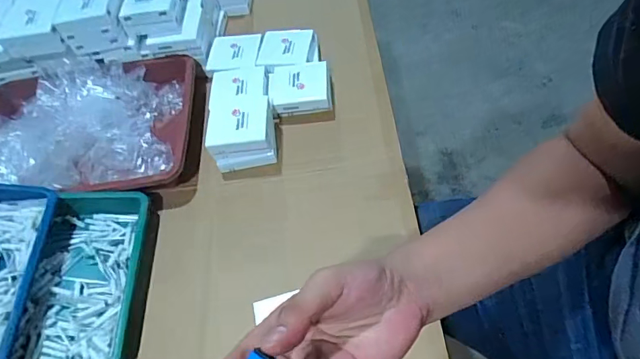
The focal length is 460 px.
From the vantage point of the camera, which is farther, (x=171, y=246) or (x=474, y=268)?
(x=171, y=246)

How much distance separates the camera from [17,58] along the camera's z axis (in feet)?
2.391

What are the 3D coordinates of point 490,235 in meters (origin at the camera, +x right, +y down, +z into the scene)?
(0.138, 0.045, 0.366)

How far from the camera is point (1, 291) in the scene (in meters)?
0.532

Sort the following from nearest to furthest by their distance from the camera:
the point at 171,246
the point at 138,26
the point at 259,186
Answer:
the point at 171,246
the point at 259,186
the point at 138,26

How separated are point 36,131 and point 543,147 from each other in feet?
2.202

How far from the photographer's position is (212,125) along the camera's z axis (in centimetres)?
64.1

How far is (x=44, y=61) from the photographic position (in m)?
0.741

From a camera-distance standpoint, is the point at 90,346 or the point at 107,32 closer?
the point at 90,346

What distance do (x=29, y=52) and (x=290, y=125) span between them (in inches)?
16.70

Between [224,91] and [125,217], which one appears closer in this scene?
[125,217]

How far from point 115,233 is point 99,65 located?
0.313m

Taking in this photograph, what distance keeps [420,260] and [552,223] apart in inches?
5.05

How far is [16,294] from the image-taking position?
529 millimetres

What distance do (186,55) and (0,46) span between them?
10.56 inches

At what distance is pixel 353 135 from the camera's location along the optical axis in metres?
0.673

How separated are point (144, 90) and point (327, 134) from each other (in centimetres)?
31.0

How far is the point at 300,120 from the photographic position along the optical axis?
71.3 cm

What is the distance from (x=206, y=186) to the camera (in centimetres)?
64.3

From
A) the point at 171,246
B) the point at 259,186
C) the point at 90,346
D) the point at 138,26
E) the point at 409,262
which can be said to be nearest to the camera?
the point at 409,262

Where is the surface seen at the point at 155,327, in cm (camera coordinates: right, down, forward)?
(-20.0, 18.1, 56.2)

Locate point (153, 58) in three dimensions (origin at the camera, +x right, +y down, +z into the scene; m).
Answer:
(-0.274, -0.201, 0.752)

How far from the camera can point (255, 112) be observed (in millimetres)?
645
